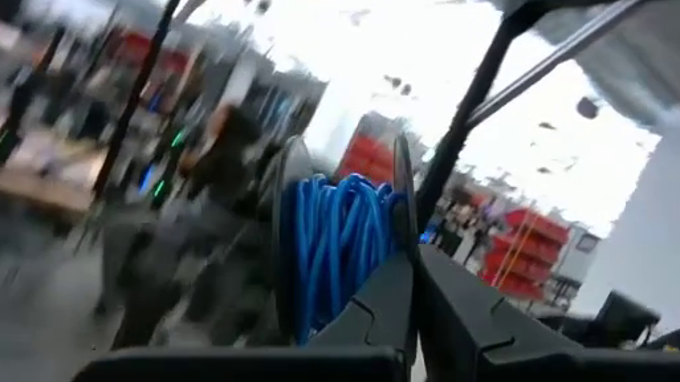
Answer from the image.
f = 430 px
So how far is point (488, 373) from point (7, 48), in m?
4.495 m.
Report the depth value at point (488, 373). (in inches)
2.2 in.
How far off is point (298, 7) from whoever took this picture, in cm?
426.5 cm.
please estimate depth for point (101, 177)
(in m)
2.134 m.
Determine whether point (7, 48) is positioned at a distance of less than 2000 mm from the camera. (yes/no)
No.
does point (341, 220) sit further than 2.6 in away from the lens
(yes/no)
Yes.
